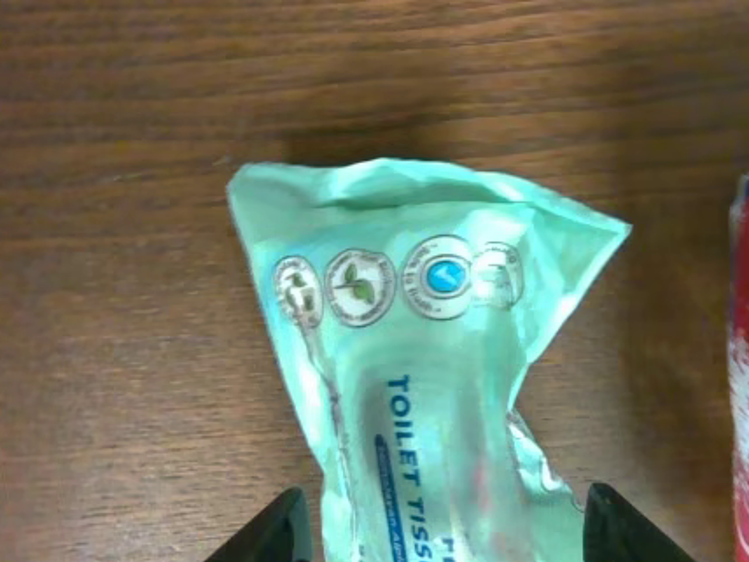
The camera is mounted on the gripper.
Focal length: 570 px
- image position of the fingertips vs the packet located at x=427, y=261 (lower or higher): lower
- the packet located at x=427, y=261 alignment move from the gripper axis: 0.3 centimeters left, then 3.7 centimeters up
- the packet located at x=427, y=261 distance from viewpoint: 9.9 centimeters
